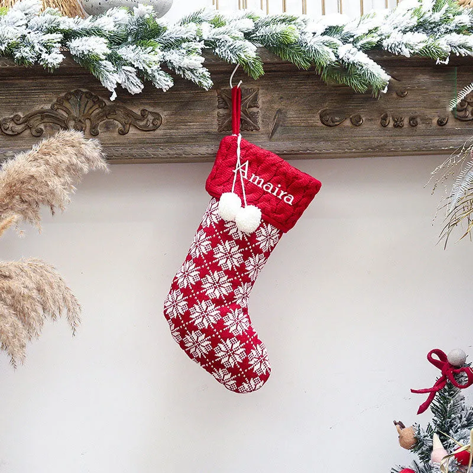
### What's the depth of the spot at pixel [226, 183] in this frame, in meters? Roughly is fine. Tell me briefly.
About 1.4 m.

### What's the depth of the red christmas stocking located at [235, 260] in this frame, in meters? Roughly is fine. Answer in a sentence.
That's 1.4 m.

### Are the camera and the red hanging loop less than 0.7 m apart?
no

### Distance, the white pom pom located at [229, 206] to the carved wooden rosette located at [246, 110], in meters? Roughly is fine. Tell me briefly.
Just about 0.2 m.

